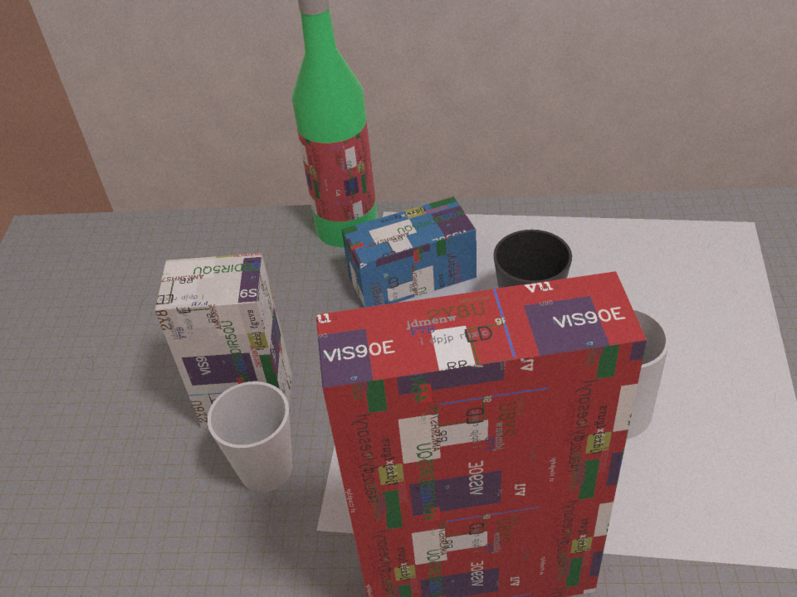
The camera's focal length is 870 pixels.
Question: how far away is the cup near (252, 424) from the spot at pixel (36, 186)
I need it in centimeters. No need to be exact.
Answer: 162 centimeters

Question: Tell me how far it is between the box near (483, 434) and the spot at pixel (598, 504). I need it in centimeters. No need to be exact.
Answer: 13 centimeters

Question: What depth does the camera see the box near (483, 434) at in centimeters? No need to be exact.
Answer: 53 centimeters

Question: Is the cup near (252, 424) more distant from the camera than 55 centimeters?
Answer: yes

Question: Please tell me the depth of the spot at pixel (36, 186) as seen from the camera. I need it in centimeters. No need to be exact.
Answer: 218 centimeters

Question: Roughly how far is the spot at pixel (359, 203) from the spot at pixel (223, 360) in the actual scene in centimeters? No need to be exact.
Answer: 29 centimeters

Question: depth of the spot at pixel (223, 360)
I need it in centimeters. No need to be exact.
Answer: 78 centimeters

